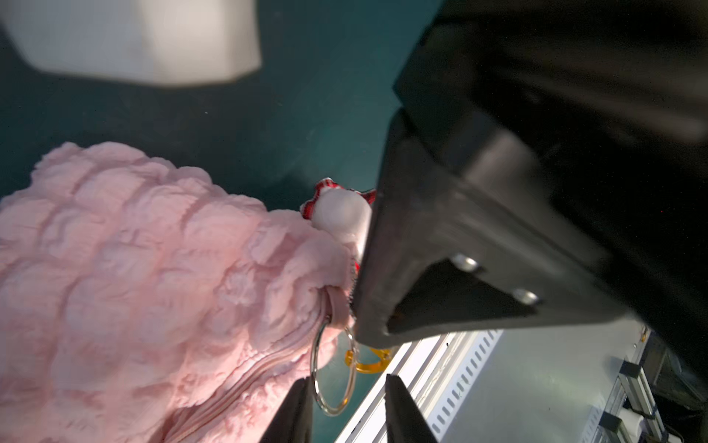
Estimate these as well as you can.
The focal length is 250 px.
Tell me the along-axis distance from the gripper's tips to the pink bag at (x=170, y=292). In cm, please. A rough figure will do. about 2 cm
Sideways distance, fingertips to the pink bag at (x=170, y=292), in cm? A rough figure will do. left by 8 cm
